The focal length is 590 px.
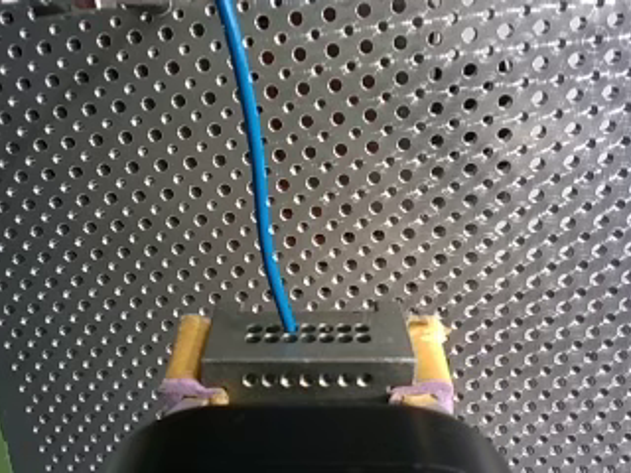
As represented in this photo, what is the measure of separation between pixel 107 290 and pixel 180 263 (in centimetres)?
6.2

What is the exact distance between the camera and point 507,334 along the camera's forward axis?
16.38 inches

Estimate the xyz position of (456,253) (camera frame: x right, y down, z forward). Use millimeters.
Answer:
(94, 11, 397)

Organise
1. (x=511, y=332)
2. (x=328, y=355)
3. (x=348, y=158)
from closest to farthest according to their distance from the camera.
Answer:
(x=328, y=355)
(x=348, y=158)
(x=511, y=332)

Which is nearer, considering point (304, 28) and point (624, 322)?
point (304, 28)

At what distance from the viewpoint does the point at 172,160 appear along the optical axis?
392mm

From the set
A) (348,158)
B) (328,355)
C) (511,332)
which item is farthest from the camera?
(511,332)

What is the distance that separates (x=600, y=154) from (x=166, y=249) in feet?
0.94

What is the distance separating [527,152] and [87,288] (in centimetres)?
31.6

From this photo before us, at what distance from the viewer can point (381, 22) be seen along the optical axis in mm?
353

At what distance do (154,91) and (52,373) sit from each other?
241mm

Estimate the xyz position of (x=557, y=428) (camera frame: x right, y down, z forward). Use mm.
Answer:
(178, 142, 439)

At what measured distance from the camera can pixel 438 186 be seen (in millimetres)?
383

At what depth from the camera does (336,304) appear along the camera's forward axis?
420 mm

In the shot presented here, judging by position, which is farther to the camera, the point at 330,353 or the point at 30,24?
the point at 30,24

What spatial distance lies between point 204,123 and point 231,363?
291 mm

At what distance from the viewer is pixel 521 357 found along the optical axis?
42.0 centimetres

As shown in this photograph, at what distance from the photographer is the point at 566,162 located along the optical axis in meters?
0.37

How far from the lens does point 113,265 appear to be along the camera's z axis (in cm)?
42.4

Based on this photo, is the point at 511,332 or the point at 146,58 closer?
the point at 146,58

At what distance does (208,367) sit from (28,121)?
34.0 cm

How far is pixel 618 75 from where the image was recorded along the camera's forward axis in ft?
1.15

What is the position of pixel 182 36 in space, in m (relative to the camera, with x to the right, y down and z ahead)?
(-0.081, -0.122, 0.364)
